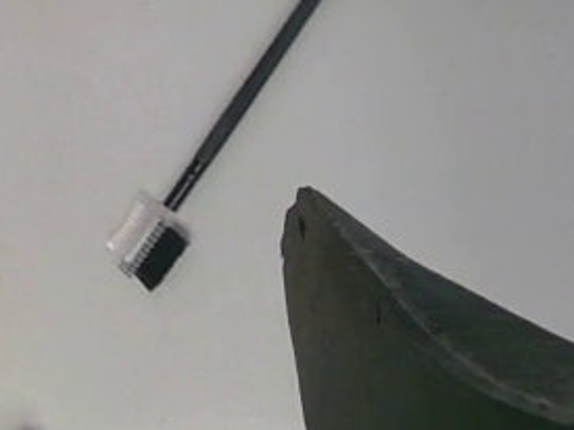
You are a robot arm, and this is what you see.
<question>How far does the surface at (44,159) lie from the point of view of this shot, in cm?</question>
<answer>Close to 32.4 cm.</answer>
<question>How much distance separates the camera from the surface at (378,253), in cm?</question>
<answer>Around 11.8 cm.</answer>
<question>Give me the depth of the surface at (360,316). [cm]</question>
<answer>I'd say 10.7 cm.</answer>
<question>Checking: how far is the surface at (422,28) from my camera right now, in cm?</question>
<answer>27.2 cm, roughly.</answer>
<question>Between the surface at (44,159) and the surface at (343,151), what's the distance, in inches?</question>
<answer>Straight line: 4.4 in.</answer>
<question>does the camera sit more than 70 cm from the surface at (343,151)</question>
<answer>No</answer>
